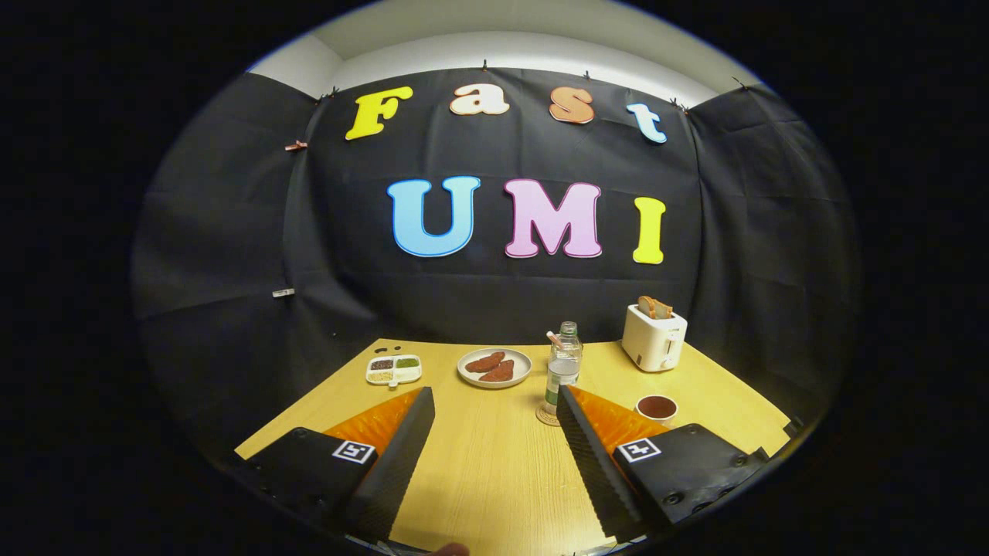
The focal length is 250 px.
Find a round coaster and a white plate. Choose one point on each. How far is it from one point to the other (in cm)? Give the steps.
Round coaster: at (544, 415), depth: about 44.1 cm
White plate: at (523, 364), depth: about 69.4 cm
Gap in the image plane: about 4.8 cm
Depth gap = 69.4 - 44.1 = 25.3 cm
Straight-line distance = sqrt(gap in the image plane^2 + depth gap^2) = sqrt(4.8^2 + 25.3^2) = 25.8 cm
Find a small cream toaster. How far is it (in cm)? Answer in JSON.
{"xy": [654, 334], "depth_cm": 56.3}
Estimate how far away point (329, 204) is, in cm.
76.2
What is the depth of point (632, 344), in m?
0.672
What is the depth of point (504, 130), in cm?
77.6
